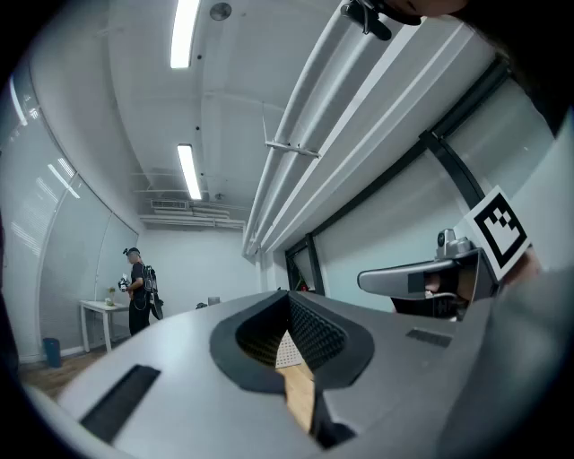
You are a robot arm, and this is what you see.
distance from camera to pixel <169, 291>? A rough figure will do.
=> 92 inches.
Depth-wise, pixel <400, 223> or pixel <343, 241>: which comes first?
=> Pixel <400, 223>.
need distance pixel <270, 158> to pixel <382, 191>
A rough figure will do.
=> 38 inches.
